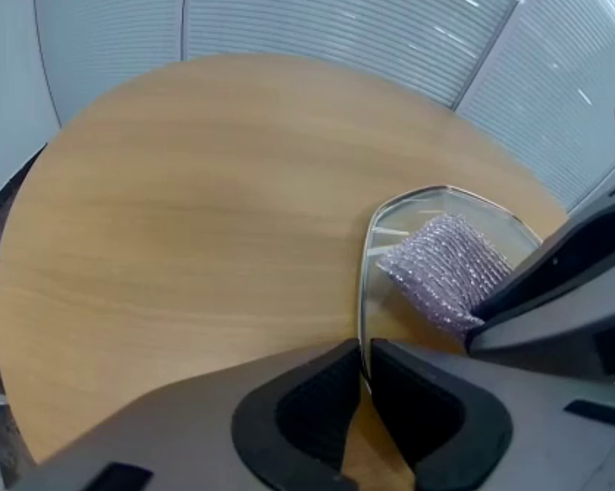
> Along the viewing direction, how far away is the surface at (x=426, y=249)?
0.108 metres
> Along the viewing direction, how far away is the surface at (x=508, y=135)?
0.589 metres
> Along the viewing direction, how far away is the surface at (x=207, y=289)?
0.127 metres
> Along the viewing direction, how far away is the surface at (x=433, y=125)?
0.387 metres
